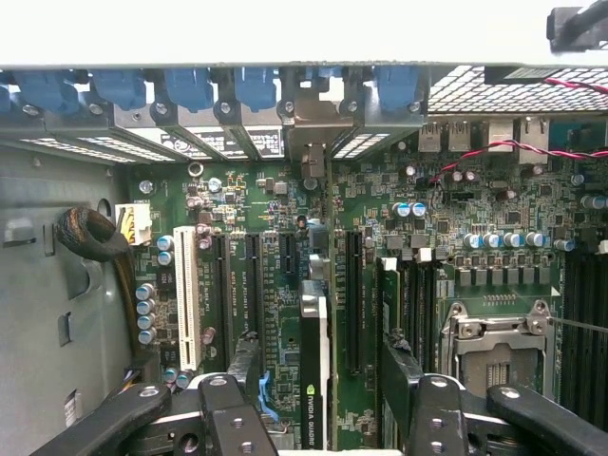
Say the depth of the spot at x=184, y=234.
The camera is 0.217 metres from the spot at x=184, y=234.
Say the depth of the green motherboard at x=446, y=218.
The camera is 0.235 metres from the green motherboard at x=446, y=218.
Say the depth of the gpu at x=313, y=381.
The camera is 0.167 metres from the gpu at x=313, y=381.
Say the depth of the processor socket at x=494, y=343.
The camera is 0.237 metres from the processor socket at x=494, y=343.
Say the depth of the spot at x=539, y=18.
The camera is 0.081 metres from the spot at x=539, y=18.
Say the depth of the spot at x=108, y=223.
The camera is 0.196 metres from the spot at x=108, y=223.
